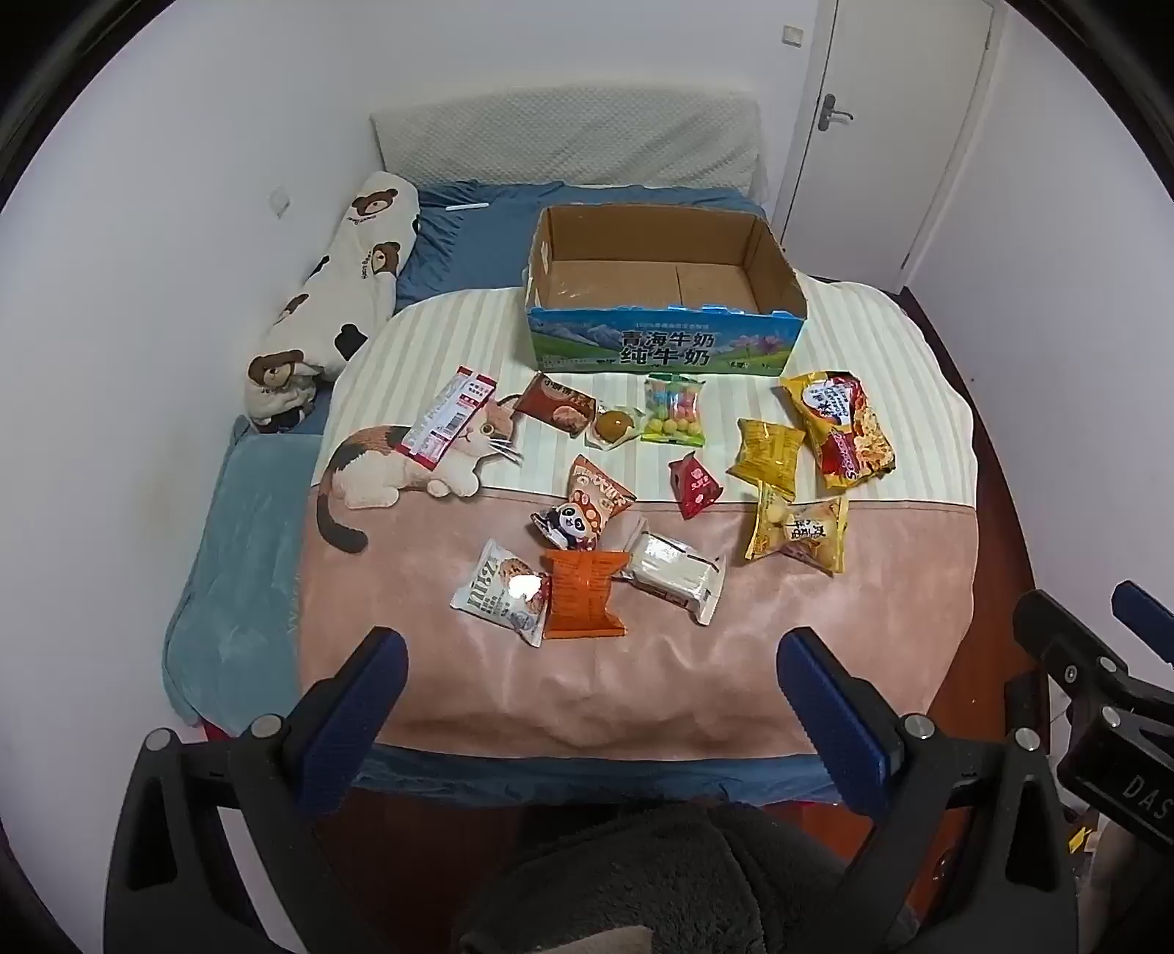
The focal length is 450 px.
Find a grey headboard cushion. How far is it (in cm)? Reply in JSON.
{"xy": [571, 144], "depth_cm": 126.5}
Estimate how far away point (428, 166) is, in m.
1.327
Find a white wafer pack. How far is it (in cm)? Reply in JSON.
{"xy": [679, 577], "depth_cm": 45.8}
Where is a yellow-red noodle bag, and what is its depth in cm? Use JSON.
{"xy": [844, 429], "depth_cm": 47.9}
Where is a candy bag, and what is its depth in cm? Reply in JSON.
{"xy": [671, 411], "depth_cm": 53.7}
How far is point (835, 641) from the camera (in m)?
0.431
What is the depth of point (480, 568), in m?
0.466
